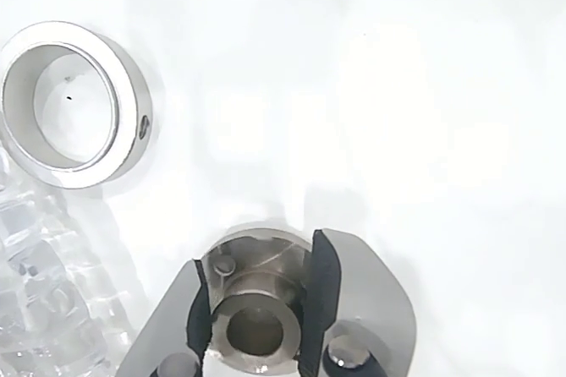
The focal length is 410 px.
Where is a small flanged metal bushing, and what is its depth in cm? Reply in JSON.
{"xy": [257, 328], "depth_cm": 12.4}
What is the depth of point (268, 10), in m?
0.124
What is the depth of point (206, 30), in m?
0.127
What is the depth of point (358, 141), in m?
0.134
